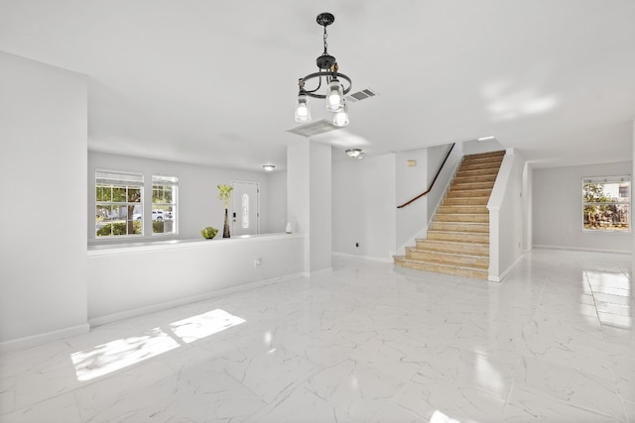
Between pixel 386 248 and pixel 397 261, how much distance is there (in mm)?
602

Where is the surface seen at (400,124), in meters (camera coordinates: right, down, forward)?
(1.25, -1.32, 4.30)

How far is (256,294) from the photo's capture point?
13.4 ft

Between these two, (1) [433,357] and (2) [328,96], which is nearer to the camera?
(2) [328,96]

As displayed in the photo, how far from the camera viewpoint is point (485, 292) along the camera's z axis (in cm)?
415

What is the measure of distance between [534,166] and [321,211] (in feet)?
23.9

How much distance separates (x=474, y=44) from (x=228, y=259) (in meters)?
3.75

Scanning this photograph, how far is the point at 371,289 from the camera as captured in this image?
14.3ft

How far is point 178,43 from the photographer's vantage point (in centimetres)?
221

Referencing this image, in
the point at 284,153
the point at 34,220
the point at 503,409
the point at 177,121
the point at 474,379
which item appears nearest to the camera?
the point at 503,409

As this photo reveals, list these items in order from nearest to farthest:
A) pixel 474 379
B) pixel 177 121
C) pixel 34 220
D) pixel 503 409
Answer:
pixel 503 409 < pixel 474 379 < pixel 34 220 < pixel 177 121

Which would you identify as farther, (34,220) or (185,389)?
(34,220)

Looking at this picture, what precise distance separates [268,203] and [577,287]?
793 cm

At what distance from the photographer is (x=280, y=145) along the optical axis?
5656 mm

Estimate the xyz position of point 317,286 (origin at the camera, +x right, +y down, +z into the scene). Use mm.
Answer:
(-8, 1195, 4523)

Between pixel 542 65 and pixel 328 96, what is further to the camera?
pixel 542 65

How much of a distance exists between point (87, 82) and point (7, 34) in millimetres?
745

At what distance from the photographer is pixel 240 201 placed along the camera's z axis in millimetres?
9070

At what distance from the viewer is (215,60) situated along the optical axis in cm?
247

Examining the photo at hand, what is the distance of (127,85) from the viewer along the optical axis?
297 cm

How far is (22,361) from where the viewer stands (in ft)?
7.43

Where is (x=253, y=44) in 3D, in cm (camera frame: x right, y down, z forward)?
(-50, -130, 221)

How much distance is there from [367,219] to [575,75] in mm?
4806
